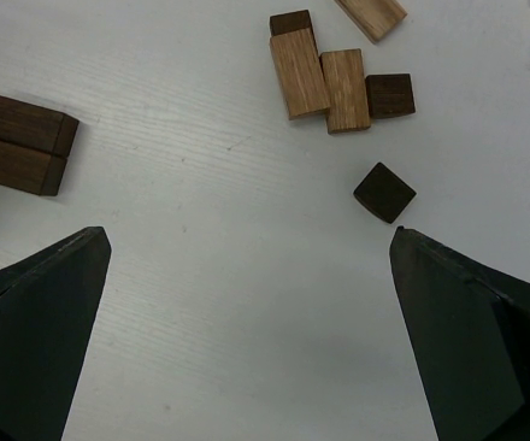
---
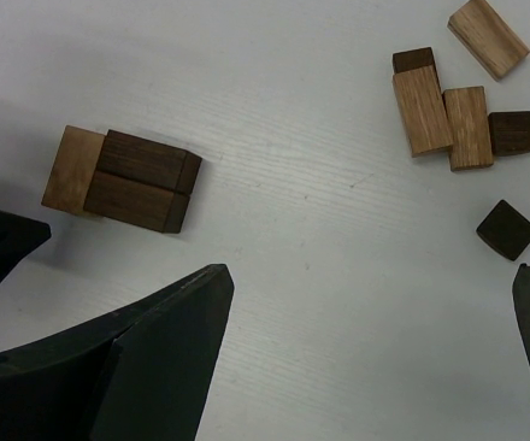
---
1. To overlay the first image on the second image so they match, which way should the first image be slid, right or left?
right
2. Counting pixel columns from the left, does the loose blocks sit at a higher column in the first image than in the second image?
no
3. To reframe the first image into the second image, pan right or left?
left
